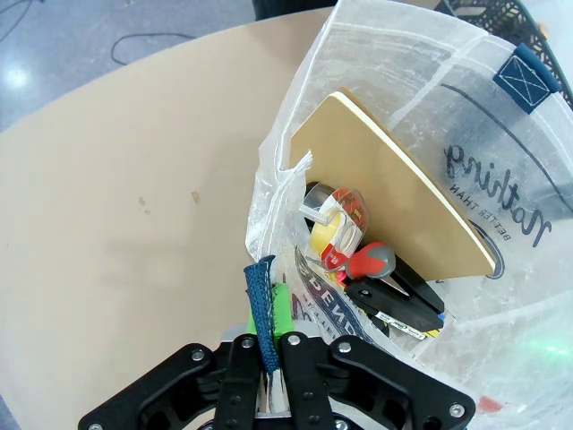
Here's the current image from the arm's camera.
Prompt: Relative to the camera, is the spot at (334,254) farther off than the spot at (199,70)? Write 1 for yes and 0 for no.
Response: 0

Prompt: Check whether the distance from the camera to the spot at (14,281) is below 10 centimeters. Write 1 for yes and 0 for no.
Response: 0

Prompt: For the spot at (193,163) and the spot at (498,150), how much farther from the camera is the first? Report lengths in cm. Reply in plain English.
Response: The depth gap between the spot at (498,150) and the farther spot at (193,163) is 18.5 centimeters.

